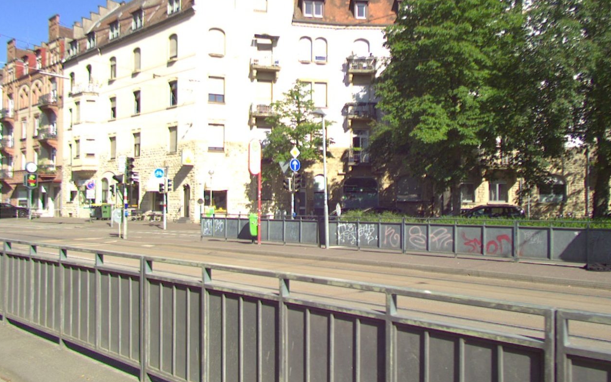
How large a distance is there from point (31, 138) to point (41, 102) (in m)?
5.76

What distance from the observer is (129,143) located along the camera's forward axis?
40.3 metres

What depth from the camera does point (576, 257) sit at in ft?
34.2

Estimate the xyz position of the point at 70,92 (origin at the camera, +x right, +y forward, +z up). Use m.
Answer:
(-23.42, 47.48, 9.47)

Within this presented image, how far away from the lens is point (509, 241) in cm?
1127

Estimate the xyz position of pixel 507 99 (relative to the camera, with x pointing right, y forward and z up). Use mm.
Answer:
(8549, 20837, 3788)

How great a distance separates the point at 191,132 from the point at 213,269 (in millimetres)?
25237

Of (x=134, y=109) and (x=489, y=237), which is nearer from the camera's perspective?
(x=489, y=237)

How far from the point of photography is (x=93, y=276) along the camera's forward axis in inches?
391

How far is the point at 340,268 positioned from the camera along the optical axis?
37.3ft

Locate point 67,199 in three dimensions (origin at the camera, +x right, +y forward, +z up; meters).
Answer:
(-23.56, 47.10, -0.88)

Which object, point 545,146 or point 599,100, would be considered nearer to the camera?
point 599,100

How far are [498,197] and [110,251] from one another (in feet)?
98.8

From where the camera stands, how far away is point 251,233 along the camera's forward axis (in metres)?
16.0

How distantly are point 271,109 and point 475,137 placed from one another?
18.9m

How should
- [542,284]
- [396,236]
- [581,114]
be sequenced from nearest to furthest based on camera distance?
[542,284]
[396,236]
[581,114]

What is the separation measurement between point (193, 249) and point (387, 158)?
24721mm

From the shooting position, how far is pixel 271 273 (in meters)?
10.5

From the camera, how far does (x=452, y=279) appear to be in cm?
969

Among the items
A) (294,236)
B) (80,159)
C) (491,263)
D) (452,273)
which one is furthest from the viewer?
(80,159)

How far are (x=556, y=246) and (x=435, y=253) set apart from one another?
9.12ft

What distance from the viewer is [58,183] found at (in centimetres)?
4763

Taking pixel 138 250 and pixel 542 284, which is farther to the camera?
pixel 138 250
